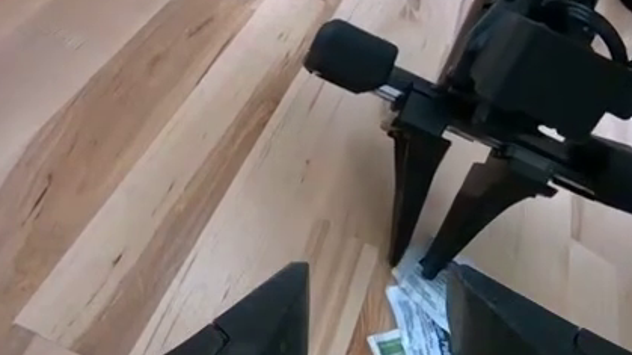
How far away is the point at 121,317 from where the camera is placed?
0.663 ft

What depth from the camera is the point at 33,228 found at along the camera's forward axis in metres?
0.207

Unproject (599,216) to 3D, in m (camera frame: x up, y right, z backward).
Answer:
(-0.030, 0.217, -0.364)

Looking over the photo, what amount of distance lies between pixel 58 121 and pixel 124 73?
0.046m

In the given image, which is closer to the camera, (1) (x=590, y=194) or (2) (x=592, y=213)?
(1) (x=590, y=194)

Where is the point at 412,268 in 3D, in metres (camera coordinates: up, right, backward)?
(-0.051, 0.055, -0.272)

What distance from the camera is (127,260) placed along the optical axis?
0.215 m

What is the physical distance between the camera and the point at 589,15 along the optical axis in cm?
21.9

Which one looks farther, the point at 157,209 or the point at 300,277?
the point at 157,209

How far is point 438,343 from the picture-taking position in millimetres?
247

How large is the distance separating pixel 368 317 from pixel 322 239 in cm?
4.7

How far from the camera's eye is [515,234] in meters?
0.317

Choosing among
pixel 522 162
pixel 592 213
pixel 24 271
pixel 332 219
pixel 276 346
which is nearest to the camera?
pixel 276 346

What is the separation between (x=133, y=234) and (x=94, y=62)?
99mm

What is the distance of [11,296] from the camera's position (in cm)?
19.1

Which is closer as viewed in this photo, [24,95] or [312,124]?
[24,95]

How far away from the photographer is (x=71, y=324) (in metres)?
0.194

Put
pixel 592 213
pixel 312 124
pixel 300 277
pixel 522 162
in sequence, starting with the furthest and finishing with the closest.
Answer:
pixel 592 213
pixel 312 124
pixel 522 162
pixel 300 277

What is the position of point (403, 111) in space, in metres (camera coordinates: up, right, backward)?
(0.031, 0.042, -0.234)

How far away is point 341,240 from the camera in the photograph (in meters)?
0.263

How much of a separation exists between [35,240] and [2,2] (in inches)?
5.28

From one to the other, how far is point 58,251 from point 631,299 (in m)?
0.357

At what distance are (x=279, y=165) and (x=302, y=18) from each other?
12.5 centimetres
